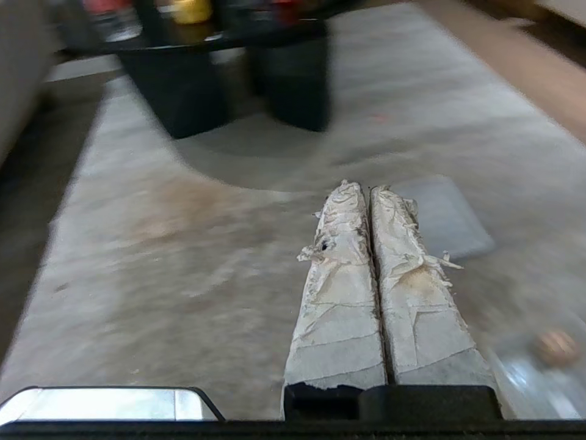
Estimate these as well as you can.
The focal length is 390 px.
sensor-to-spot at pixel [463, 46] distance: 1.62m
sensor-to-spot at pixel [491, 66] distance: 1.46m
sensor-to-spot at pixel [190, 258] distance: 1.00m
sensor-to-spot at pixel [161, 335] distance: 0.86m
sensor-to-spot at pixel [112, 234] distance: 1.11m
